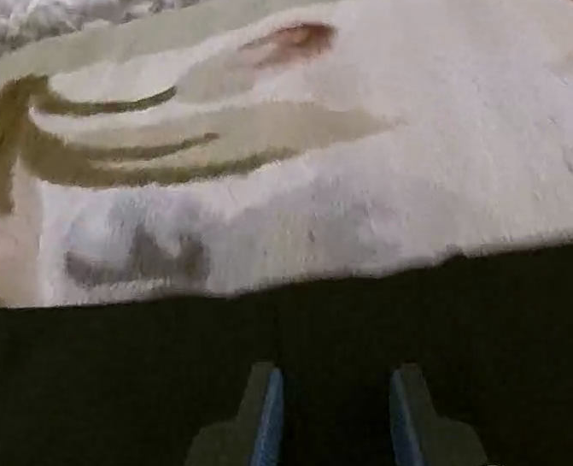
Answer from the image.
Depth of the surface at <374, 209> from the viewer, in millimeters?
200 mm
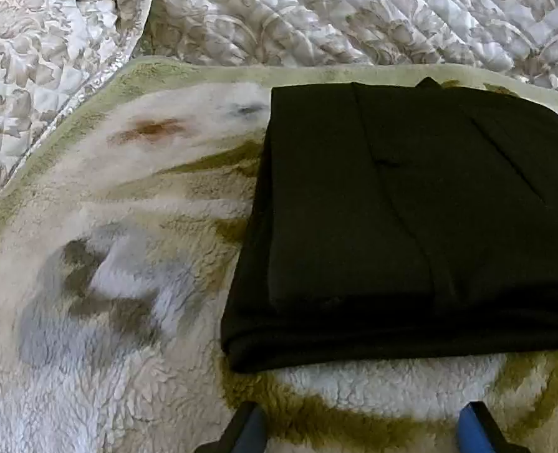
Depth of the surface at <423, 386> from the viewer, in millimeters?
111 mm
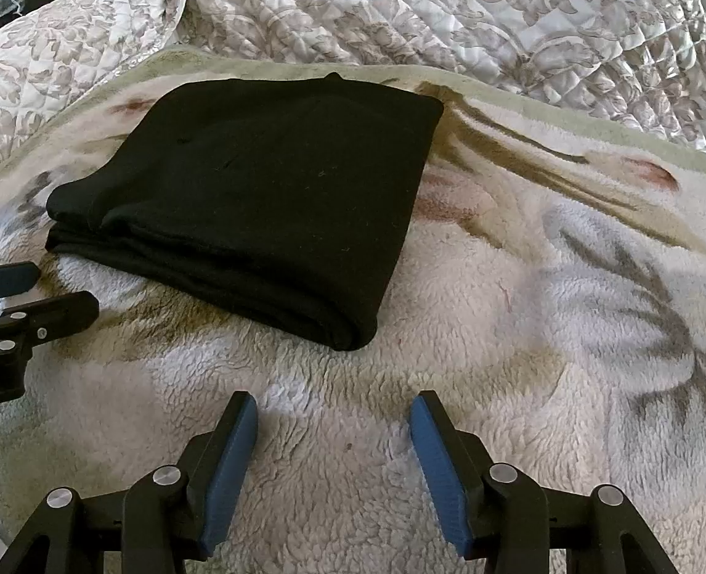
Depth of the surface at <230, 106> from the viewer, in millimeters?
224 mm
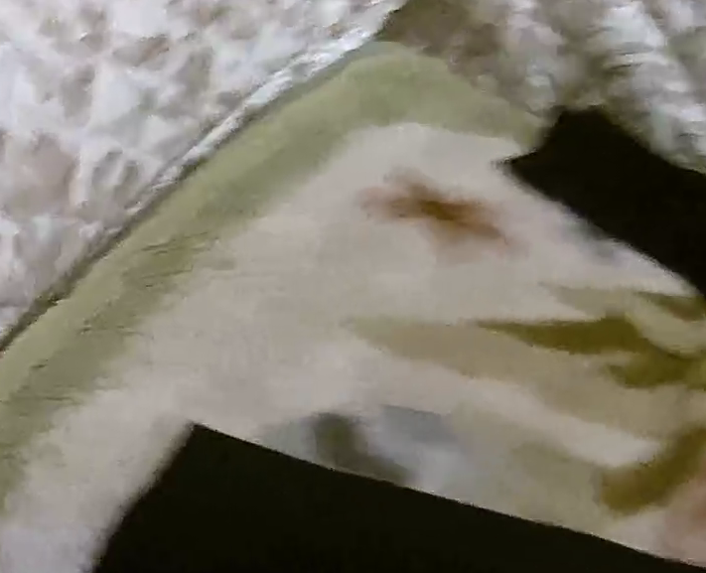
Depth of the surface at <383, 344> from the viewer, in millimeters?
193 mm
